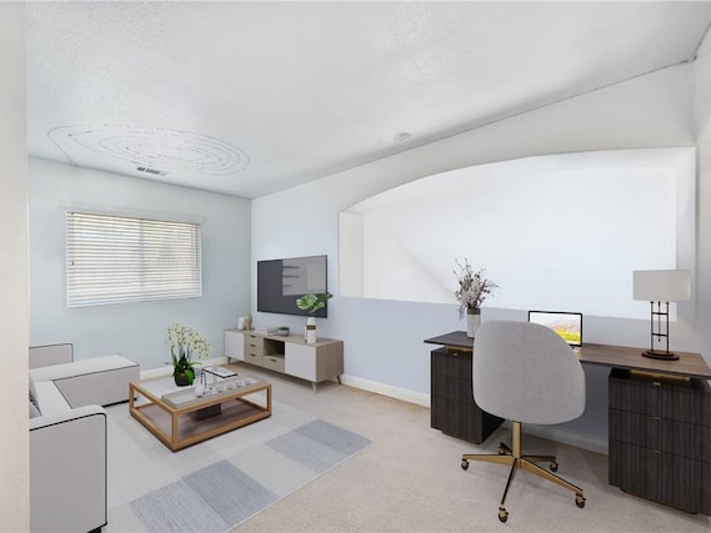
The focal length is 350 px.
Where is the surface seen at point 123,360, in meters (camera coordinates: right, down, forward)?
(-2.49, 1.00, 3.64)

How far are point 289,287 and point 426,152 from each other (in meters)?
2.49

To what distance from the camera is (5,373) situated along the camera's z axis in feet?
1.83

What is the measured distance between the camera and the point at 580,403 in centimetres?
207

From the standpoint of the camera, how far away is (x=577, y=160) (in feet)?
8.77

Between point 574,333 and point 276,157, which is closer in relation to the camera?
point 574,333

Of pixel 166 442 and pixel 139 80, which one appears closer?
pixel 139 80

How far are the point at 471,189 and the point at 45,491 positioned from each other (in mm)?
3802

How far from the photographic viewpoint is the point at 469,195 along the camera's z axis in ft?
12.1

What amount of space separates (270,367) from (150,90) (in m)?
3.27

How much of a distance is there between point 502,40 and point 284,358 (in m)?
3.75

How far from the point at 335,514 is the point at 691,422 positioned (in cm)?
200

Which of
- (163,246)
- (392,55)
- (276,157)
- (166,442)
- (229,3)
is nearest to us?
(229,3)

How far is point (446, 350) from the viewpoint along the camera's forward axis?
2.98 m

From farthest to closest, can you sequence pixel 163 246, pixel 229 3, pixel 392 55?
pixel 163 246
pixel 392 55
pixel 229 3

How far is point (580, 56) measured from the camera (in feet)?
7.01

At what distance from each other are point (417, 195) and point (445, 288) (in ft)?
4.42

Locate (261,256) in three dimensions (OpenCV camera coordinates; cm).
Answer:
(-146, -16, 537)

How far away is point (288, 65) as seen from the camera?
211 cm

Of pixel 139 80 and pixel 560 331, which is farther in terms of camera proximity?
pixel 560 331

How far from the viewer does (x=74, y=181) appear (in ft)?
12.6

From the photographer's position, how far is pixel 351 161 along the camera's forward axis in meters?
3.93

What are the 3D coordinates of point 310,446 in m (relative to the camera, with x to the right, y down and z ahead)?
(-0.35, 1.40, 2.70)
